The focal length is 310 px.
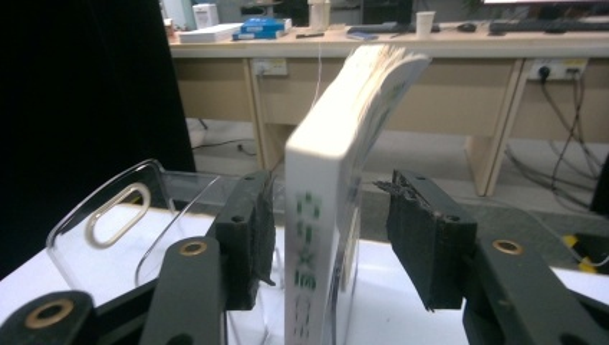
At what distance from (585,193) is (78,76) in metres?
2.370

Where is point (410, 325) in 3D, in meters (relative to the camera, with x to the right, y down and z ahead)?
(0.108, 0.154, 0.315)

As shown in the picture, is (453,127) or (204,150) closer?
(453,127)

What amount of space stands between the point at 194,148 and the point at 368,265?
2.020 meters

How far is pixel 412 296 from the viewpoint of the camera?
34.3cm

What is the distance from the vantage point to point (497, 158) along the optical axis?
146.4cm

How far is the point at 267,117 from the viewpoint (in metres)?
1.687

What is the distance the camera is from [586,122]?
1.266 m

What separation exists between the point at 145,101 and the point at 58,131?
34.4 cm

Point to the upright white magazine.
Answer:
(316, 237)

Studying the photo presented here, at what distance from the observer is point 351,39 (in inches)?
54.70

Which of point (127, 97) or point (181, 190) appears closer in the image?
point (181, 190)

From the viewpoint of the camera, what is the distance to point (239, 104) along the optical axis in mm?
1677

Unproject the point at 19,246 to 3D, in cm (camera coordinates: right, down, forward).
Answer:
(-105.6, 27.1, 115.2)

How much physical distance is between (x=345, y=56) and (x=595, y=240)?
127.2 centimetres

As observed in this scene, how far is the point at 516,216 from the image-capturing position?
145.2 centimetres

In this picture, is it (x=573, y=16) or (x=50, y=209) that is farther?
(x=573, y=16)

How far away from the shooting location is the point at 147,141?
1.466m
